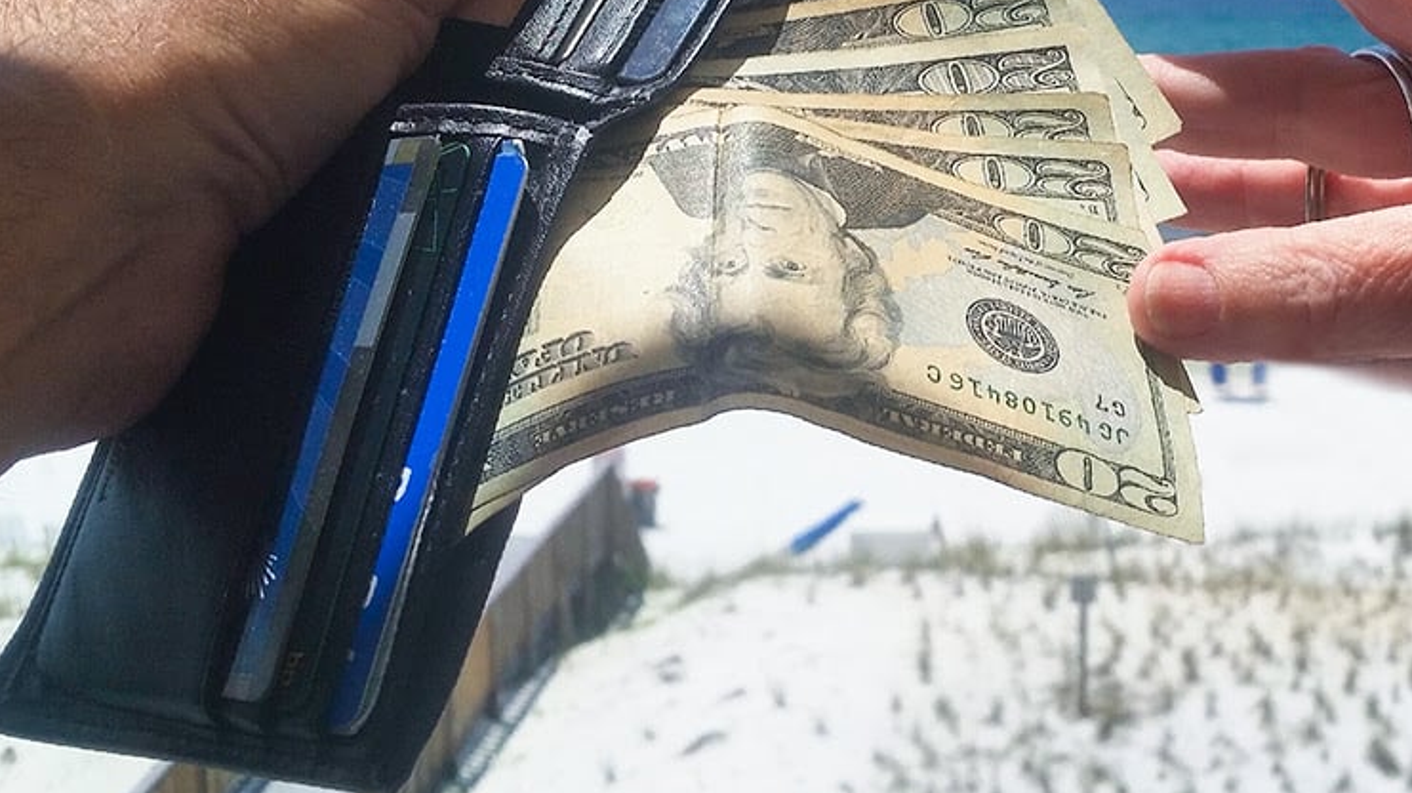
The span of the blue credit card near x=431, y=439 along its longest direction is 8.8 cm.
The fanned stack of bills appears at a camera distance of 34.6 cm.
